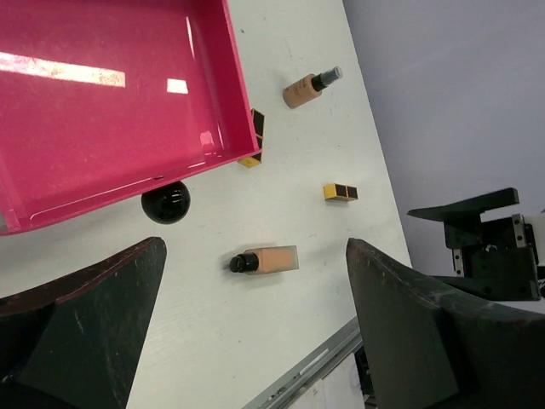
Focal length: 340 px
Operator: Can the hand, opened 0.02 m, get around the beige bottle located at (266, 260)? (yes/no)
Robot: No.
